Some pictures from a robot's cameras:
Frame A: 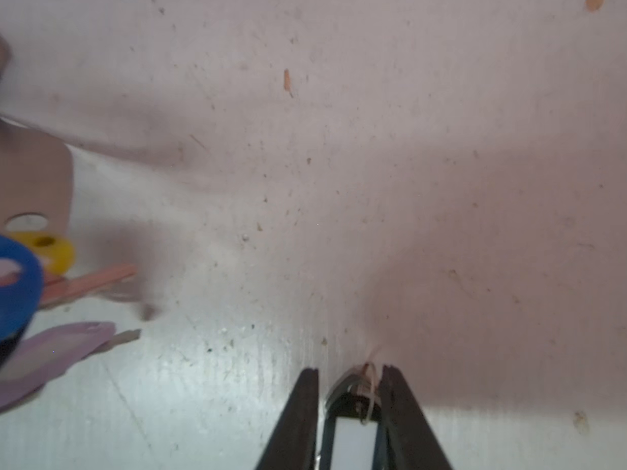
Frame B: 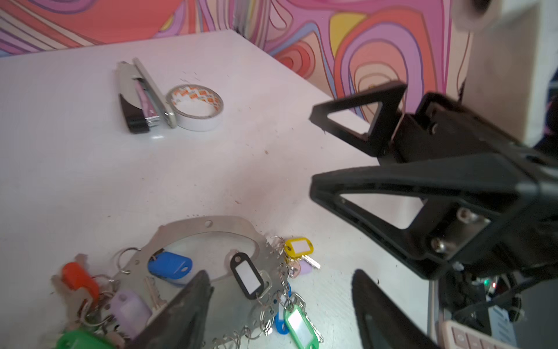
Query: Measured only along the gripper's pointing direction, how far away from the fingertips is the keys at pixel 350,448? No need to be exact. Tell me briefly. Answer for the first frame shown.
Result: The keys at pixel 350,448 are 9 millimetres ahead.
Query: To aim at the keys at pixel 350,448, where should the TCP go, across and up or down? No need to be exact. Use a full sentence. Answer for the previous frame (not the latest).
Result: 3 millimetres to the right and 45 millimetres down should do it.
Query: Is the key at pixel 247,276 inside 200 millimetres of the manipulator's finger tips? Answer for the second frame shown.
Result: yes
